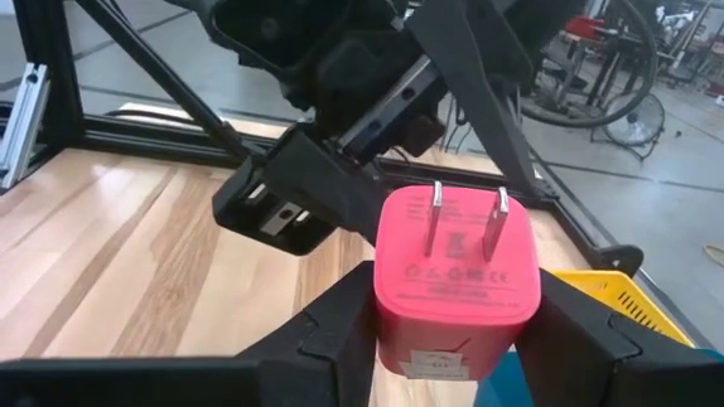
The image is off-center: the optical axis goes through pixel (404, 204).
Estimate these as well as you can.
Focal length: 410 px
1. Determine the vector, in centimeters, from the camera's origin to the prongs, with components along x right, y down, z forward.
(1.8, 0.5, 8.6)
